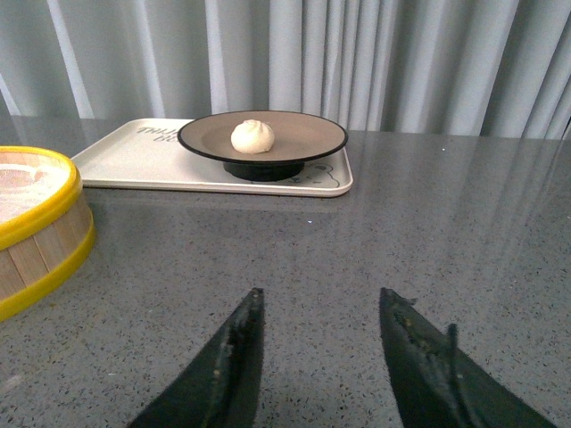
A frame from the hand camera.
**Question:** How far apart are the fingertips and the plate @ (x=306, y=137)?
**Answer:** 449 mm

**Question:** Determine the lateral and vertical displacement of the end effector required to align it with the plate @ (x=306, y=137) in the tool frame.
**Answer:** 21 mm to the right / 90 mm down

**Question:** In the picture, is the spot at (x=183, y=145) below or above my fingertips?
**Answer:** above

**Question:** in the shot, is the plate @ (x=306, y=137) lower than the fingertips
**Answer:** no

